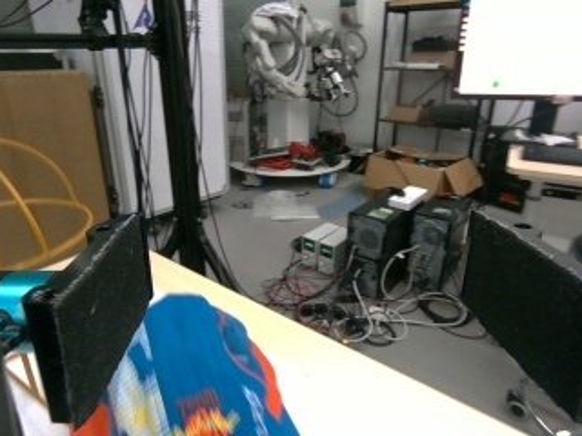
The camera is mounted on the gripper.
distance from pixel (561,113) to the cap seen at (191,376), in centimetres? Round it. 304 cm
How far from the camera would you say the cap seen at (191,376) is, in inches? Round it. 11 in
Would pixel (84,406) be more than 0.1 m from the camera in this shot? no
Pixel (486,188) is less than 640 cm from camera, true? yes
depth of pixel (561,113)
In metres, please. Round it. 2.62 m
